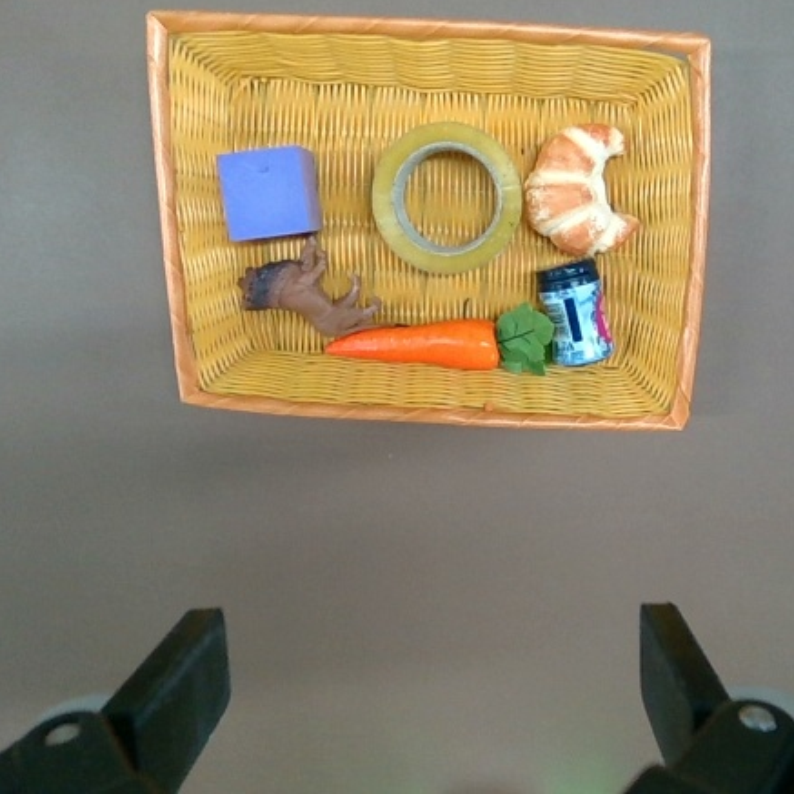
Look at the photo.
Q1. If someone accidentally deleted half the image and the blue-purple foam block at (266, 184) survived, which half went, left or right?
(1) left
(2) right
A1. (2)

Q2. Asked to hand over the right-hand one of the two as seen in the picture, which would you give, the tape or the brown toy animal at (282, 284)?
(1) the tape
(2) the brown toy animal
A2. (1)

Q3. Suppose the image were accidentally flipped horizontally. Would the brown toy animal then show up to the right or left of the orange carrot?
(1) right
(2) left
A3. (1)

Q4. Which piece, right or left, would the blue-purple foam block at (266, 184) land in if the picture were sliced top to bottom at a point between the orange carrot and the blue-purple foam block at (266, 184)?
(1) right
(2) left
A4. (2)

